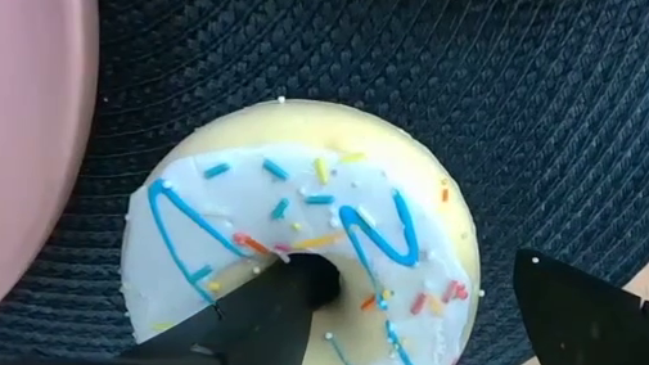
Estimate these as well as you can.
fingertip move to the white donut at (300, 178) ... 3 centimetres left / 3 centimetres up / 2 centimetres back
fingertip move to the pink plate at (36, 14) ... 9 centimetres left / 6 centimetres up / 1 centimetre forward
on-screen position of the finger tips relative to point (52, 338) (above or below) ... above
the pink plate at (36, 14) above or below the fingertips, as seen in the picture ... above
